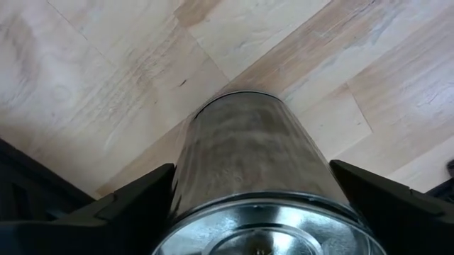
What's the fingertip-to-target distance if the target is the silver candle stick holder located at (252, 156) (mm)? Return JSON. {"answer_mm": 31}
